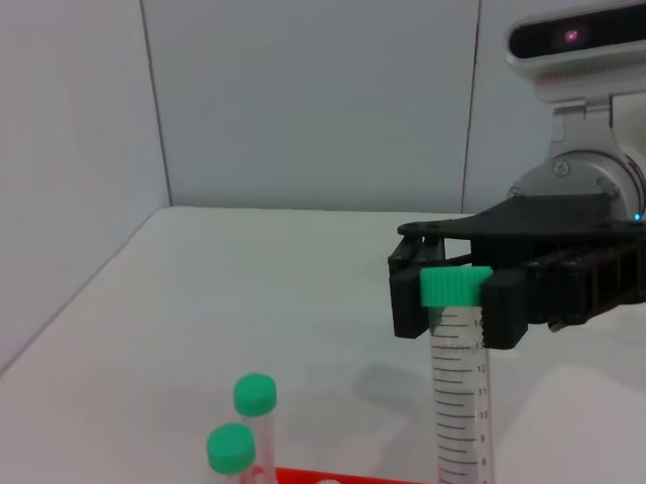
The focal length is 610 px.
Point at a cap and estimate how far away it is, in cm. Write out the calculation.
Position in the image: (254, 392)
Opposite edges: (255, 373), (255, 416)
Size in the image = 416 - 373 = 43 px
Physical size ≈ 2.1 cm
Depth = focal length * physical size / size in the image = 610 * 2.1 / 43 = 29.8 cm
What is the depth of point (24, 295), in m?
0.523
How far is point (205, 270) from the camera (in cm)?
65.0
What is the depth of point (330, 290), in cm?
61.1
